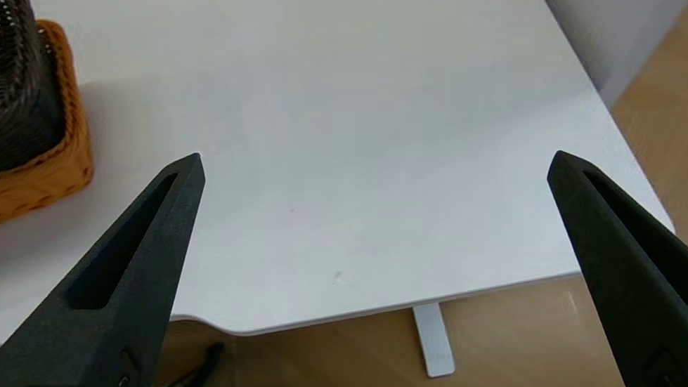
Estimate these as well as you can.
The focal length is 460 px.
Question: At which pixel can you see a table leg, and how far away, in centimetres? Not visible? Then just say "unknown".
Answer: (433, 339), 113.4 centimeters

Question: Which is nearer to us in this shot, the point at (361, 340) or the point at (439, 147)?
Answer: point at (439, 147)

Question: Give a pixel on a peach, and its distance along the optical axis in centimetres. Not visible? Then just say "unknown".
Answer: unknown

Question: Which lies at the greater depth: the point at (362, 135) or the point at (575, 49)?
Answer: point at (575, 49)

